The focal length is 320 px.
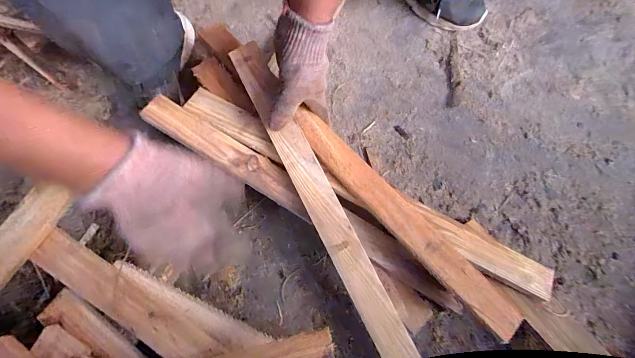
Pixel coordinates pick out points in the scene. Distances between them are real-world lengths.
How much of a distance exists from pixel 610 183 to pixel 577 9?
1.096 ft

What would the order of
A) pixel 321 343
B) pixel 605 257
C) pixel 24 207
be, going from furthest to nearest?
pixel 605 257, pixel 24 207, pixel 321 343

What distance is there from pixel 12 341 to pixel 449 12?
77.3 cm

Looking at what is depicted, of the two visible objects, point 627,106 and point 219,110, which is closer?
point 219,110

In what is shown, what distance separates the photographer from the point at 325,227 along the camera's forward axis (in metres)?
0.414

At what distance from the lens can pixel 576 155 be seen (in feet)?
1.641

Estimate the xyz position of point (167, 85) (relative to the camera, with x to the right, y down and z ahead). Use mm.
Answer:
(-245, -151, 529)

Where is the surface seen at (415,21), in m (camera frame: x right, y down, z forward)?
(0.184, -0.295, 0.601)

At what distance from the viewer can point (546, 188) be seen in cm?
48.8

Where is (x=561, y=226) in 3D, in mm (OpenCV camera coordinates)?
(358, 70, 470)

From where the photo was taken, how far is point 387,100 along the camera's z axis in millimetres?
557

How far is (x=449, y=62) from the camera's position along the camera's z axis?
22.15 inches

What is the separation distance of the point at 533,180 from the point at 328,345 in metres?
0.397

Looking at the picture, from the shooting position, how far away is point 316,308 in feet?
1.502

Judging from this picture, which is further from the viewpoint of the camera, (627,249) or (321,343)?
(627,249)

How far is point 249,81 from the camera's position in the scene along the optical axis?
44.7 centimetres

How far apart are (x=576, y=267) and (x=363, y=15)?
540mm

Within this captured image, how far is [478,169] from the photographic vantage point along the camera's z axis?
1.661 ft

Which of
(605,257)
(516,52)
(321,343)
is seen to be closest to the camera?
(321,343)

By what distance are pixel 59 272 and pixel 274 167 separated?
0.285m

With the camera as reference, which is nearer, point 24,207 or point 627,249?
point 24,207

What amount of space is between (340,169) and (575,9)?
1.842 ft

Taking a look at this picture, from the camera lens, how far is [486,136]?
52.4 cm
